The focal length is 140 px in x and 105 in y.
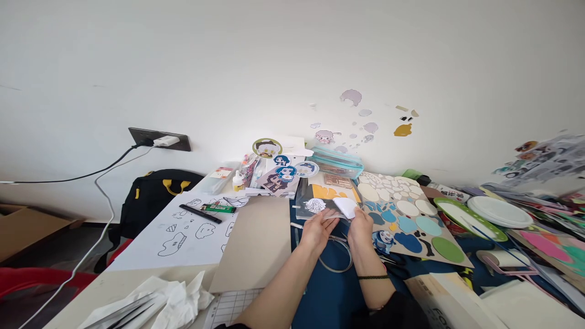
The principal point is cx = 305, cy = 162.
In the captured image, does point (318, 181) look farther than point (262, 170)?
Yes

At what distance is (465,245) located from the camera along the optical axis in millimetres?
449

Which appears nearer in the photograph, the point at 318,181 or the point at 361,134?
the point at 318,181

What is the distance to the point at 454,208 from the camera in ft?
1.635

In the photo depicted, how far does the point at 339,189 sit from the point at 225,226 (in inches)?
13.34

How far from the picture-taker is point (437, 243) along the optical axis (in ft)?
1.281

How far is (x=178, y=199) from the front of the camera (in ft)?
1.352

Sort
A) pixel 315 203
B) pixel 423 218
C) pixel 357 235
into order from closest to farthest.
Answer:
pixel 357 235 < pixel 315 203 < pixel 423 218

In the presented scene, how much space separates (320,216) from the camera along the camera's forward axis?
360mm

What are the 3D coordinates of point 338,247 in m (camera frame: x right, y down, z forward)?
(0.082, 0.279, 0.357)

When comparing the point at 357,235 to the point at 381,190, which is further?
the point at 381,190

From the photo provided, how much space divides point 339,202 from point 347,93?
42.4 cm

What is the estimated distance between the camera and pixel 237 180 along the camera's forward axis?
43.8 centimetres

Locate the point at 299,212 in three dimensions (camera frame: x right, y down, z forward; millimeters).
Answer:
(-15, 172, 369)

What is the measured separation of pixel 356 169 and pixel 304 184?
0.200m

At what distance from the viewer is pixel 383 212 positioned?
1.484 ft

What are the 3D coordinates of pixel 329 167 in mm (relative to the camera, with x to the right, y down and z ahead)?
(88, 24, 522)

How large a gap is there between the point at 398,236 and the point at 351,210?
16.1 centimetres

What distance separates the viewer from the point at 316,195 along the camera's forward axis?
0.422 meters

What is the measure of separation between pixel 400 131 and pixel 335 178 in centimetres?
34.2

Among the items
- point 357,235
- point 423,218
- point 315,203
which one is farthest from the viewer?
point 423,218

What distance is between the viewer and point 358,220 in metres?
0.328

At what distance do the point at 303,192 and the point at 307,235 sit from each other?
159 mm
